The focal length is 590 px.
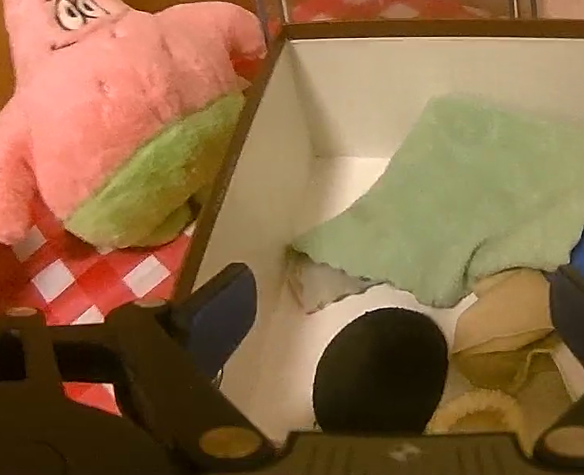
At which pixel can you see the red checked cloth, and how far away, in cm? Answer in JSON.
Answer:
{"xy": [48, 274], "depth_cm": 41.5}

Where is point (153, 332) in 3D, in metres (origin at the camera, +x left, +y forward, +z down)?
(0.023, 0.096, 0.016)

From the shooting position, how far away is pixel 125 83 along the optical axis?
331mm

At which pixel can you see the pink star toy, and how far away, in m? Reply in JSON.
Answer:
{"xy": [103, 112], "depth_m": 0.330}

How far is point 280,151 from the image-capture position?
0.35 m

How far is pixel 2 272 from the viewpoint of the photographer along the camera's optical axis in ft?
1.40

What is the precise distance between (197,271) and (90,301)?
0.569 ft

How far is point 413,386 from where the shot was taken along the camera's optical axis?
0.993ft

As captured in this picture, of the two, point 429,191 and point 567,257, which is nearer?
point 567,257

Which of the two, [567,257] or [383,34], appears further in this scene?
[383,34]

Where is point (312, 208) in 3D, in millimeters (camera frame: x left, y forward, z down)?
(-14, 399, -20)

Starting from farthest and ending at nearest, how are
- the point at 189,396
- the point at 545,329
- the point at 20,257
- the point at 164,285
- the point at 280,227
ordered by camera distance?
the point at 20,257, the point at 164,285, the point at 280,227, the point at 545,329, the point at 189,396

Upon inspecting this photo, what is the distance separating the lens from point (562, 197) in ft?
0.98

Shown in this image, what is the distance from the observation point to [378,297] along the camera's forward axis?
0.35 meters

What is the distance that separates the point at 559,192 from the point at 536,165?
24 millimetres

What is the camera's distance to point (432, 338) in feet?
1.03

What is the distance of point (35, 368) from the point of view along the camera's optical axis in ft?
0.27

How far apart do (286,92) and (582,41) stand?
0.597 feet

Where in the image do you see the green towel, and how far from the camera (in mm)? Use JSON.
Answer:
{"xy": [482, 203], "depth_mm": 324}

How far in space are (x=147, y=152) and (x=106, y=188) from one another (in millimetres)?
35
